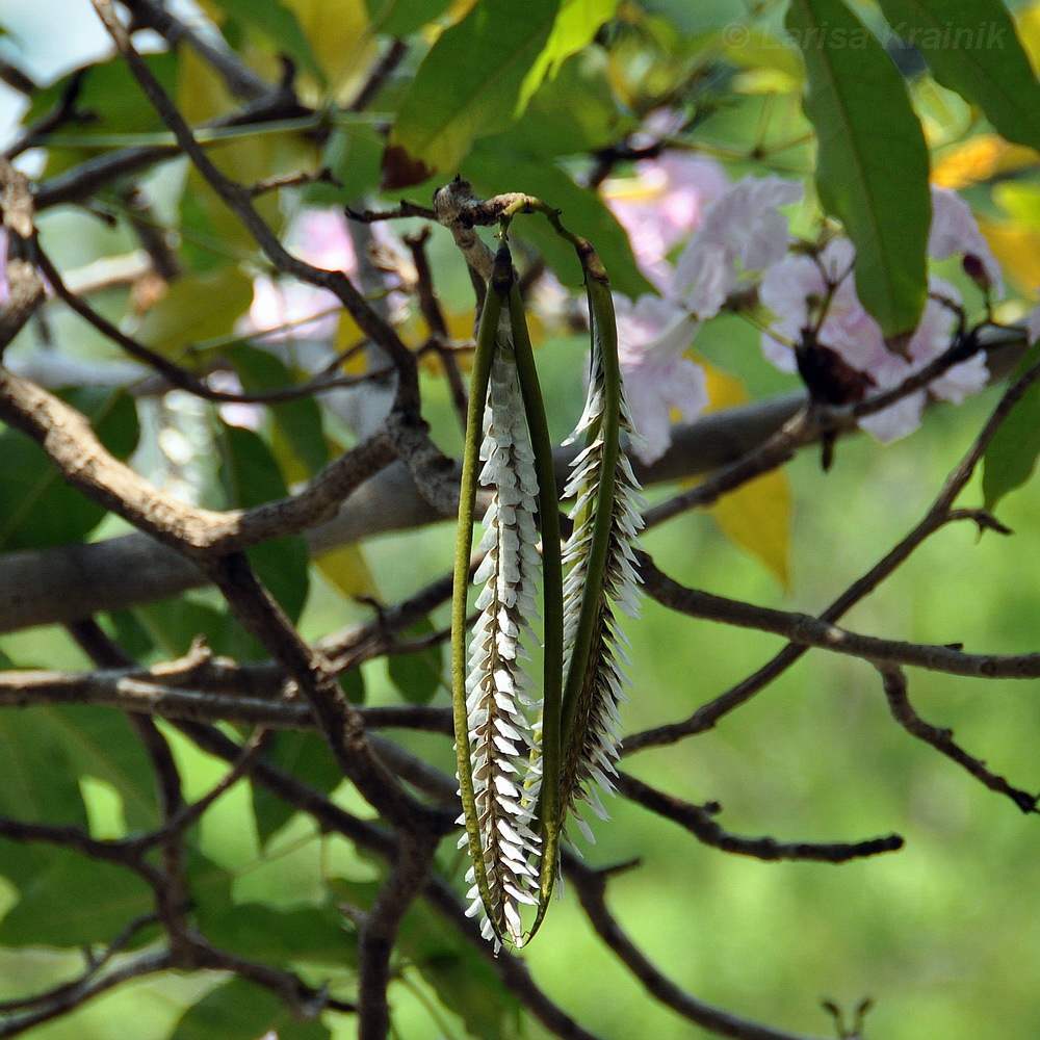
Tell me: the pink flower located at (863, 334) or the thin twig located at (741, 843), which is nearer the camera? Answer in a sentence.
The thin twig is closest.
Tell me: the yellowing leaf located at (754, 498) or the cluster of pink flowers located at (785, 291), which is nearer the camera? Answer in a sentence.
The cluster of pink flowers is closest.
Do you know how wide the pink flower located at (863, 334) is in centimetres? Tell me briefly.
About 4.9 centimeters, judging by the image.
Please, the length of the pink flower located at (863, 334) in centimetres? Tell me briefly.
About 7.0 centimeters.
What's the actual width across the yellowing leaf located at (754, 498) in centimetres? Tell me briefly.
Just about 3.1 centimeters.
How wide is the cluster of pink flowers located at (785, 291) from the gripper's point of view in centimetres? Answer in a sentence.
It measures about 9.3 centimeters.
Tell me how long the thin twig located at (741, 843) is, end to end. In centimetres, please. Answer in a sentence.
I'd put the thin twig located at (741, 843) at 7.4 centimeters.
